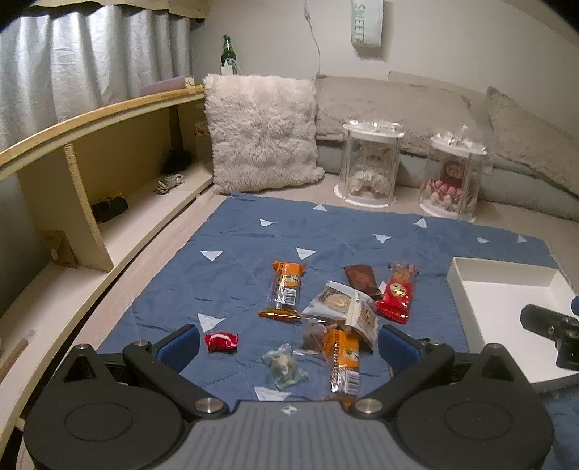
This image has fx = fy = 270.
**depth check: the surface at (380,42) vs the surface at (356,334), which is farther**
the surface at (380,42)

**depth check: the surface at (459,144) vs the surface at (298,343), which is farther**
the surface at (459,144)

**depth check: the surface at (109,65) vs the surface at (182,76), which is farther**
the surface at (182,76)

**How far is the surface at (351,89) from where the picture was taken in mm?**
890 millimeters

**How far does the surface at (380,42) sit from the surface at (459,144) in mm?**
611 millimeters

